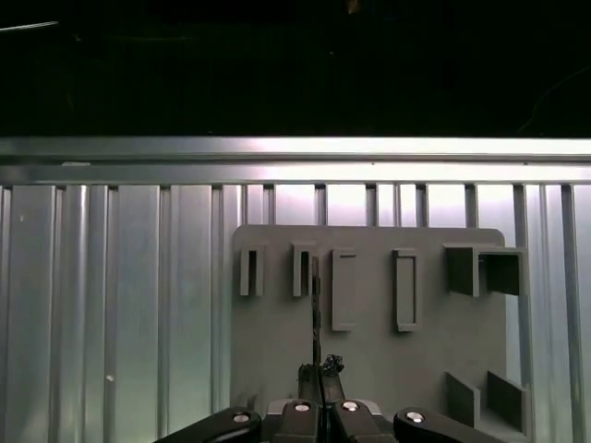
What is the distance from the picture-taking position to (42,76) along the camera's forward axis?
1.008 meters

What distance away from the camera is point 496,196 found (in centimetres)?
28.9

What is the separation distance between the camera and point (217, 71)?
1.016 metres

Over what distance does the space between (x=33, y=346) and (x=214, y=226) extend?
0.527 feet

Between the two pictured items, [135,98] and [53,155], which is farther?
[135,98]

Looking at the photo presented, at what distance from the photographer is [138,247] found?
0.904 feet

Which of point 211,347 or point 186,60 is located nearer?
point 211,347

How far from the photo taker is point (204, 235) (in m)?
0.278

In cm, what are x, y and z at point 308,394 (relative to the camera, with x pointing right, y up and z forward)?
(0.6, -6.5, 14.1)

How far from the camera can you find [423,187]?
28.9 cm

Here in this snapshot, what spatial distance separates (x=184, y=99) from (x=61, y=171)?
797 millimetres

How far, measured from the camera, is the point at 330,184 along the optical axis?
0.285m

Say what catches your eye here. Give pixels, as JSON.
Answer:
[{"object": "ram", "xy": [316, 309]}]

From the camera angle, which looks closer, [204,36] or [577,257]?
[577,257]

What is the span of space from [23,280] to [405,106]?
0.987 metres

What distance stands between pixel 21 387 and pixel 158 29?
1.029 metres

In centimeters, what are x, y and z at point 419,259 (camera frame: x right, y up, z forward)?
(9.1, -2.4, 26.6)

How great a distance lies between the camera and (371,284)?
27.4 centimetres
